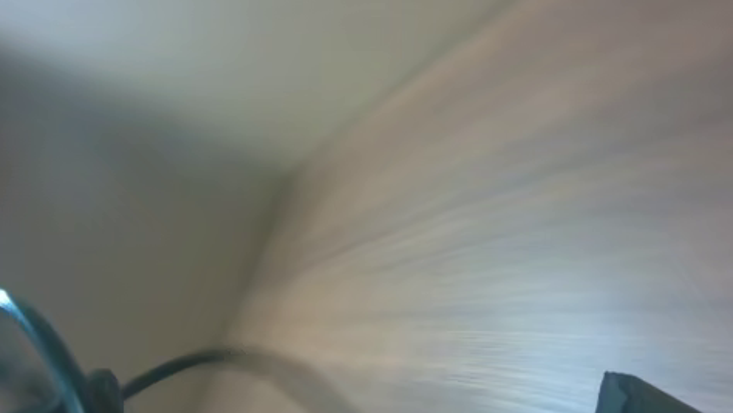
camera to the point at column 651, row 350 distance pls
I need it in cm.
~23.9 centimeters.

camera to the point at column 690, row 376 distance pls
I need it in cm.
~21.9 centimeters.

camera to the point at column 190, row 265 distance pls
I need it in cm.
~97.5 centimeters.

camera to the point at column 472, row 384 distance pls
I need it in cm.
~33.3 centimeters.

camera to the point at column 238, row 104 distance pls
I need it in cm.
~87.9 centimeters.

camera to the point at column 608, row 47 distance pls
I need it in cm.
~36.2 centimeters.

